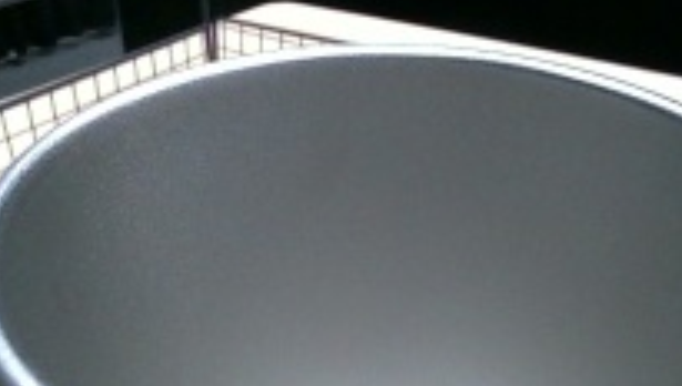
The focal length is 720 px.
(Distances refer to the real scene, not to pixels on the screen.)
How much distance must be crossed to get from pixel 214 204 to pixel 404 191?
0.030 m

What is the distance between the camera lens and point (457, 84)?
11.4 centimetres

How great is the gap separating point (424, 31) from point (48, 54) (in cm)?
222.4

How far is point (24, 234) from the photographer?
0.079 m

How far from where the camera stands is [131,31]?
1.598 m

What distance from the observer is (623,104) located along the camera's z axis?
0.328 feet

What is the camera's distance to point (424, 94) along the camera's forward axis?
11.5 cm

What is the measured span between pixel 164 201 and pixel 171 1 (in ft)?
5.077

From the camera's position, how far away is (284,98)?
11.2 cm

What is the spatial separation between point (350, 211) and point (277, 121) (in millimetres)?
18

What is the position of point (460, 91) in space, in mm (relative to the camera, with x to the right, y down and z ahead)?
(19, -16, 114)

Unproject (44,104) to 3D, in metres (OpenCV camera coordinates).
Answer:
(-0.203, -0.060, 0.485)

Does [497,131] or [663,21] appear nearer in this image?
[497,131]

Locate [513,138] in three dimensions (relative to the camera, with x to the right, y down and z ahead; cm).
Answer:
(2.6, -0.8, 11.0)

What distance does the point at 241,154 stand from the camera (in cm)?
10.7

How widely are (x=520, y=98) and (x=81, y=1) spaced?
2793 mm

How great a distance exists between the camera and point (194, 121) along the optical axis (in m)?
0.102

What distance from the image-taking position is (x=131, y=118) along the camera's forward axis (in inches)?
3.73

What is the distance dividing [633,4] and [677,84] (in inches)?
21.09
